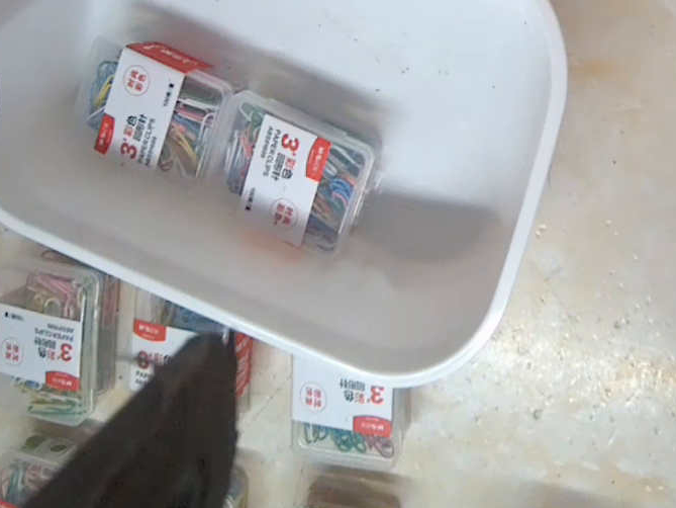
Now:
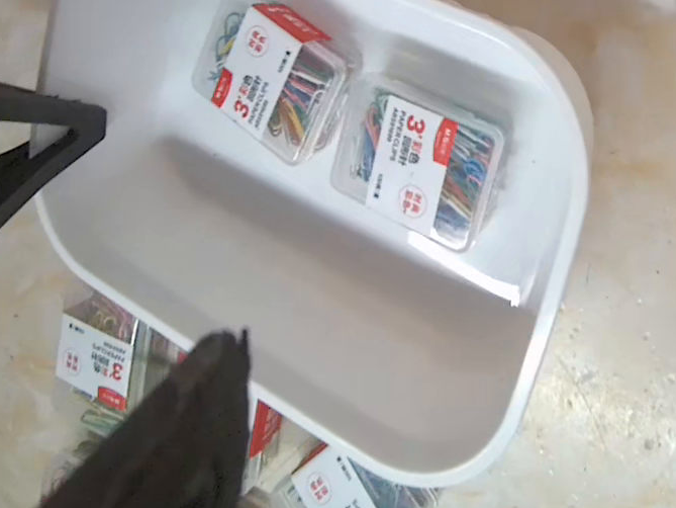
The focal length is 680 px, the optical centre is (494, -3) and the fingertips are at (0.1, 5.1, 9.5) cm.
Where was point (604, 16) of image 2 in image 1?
out of view
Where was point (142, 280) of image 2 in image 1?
[96, 235]
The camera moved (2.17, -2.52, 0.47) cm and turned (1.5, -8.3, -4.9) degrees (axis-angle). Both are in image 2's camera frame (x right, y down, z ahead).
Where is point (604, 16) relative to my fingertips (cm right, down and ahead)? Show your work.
Match in image 1: out of view, so can't triangulate
Depth ≈ 29.5 cm
Right of the camera = (x - centre x) × depth / focal length = (604 - 494) × 29.5 / 680 = 4.8 cm
Down from the camera = (y - centre y) × depth / focal length = (16 - (-3)) × 29.5 / 680 = 0.8 cm
Offset = (right, down, depth) - fingertips = (4.8, 0.8, 29.5) - (0.1, 5.1, 9.5) = (4.7, -4.3, 20.0) cm
Is that point where the fingertips would close? no
